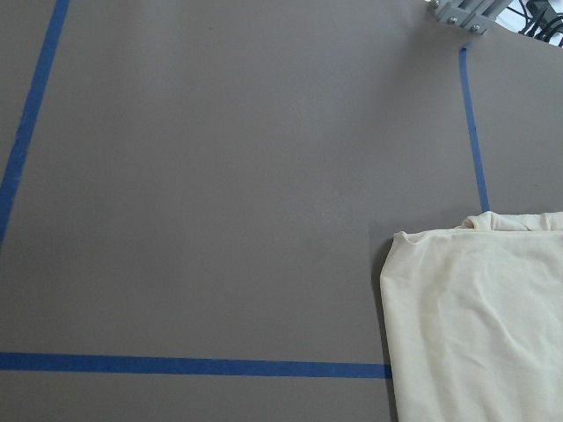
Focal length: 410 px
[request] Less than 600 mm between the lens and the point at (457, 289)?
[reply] Yes.
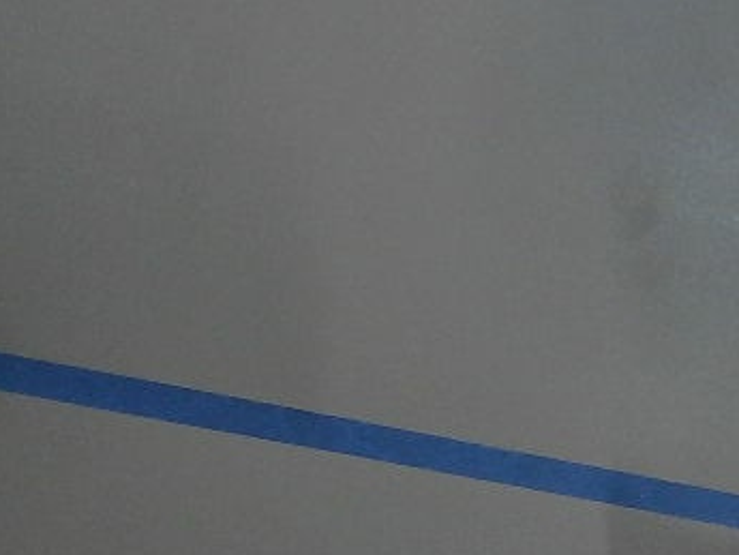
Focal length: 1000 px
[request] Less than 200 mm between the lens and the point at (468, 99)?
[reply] No.
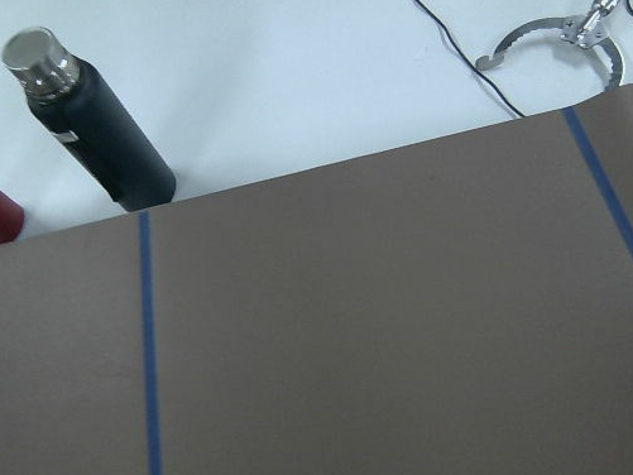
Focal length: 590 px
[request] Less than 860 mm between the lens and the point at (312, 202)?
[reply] Yes.
